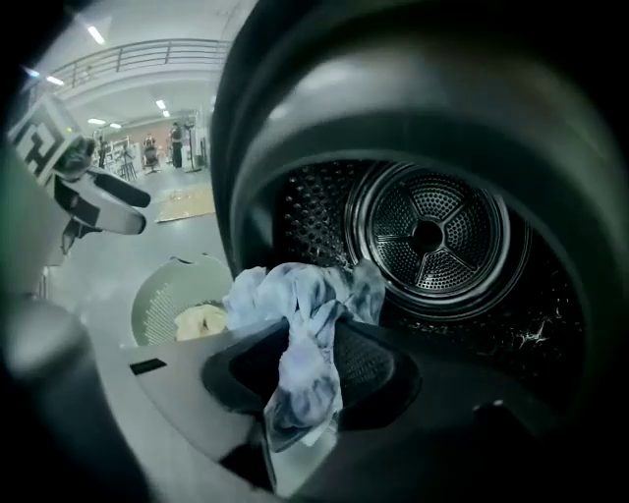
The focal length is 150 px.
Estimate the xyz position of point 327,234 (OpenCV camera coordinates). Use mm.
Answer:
(45, -47, 490)

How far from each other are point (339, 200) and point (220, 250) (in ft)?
2.71

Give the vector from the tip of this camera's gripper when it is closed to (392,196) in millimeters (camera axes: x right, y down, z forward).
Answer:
(261, -220, 328)

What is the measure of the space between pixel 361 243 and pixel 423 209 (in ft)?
0.82

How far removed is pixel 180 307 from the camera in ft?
1.48

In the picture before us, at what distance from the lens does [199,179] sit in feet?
6.72

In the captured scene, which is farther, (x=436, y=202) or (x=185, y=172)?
(x=185, y=172)

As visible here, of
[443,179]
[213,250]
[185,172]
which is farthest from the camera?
[185,172]

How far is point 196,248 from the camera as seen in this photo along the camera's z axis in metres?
0.84

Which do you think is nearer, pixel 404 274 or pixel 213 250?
pixel 404 274

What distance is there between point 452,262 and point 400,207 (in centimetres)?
23.8

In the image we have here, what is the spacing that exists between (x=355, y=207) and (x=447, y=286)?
41.1cm

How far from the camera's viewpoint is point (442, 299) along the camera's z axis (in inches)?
15.24

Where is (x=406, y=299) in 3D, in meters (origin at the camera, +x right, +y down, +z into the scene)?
(0.334, 0.184, 0.474)

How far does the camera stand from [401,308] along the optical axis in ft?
1.58

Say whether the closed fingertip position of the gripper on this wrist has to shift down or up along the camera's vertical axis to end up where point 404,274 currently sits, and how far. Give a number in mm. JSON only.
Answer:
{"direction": "down", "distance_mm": 42}

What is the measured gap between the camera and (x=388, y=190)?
43.5 cm

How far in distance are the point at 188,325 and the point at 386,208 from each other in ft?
2.58

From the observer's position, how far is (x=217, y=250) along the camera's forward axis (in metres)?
0.87

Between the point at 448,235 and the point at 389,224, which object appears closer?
the point at 448,235

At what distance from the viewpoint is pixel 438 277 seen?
39.5cm

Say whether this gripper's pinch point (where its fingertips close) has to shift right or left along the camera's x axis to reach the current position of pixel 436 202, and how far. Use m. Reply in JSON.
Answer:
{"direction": "right", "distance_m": 0.359}

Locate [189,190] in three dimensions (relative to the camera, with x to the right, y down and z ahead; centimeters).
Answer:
(-171.9, -80.4, 160.2)

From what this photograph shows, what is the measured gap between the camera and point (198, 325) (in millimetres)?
383

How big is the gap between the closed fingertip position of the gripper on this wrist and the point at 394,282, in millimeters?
509

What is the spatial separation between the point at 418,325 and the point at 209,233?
4.414 feet

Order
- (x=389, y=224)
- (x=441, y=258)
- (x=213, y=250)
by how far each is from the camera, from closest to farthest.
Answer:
(x=441, y=258)
(x=389, y=224)
(x=213, y=250)
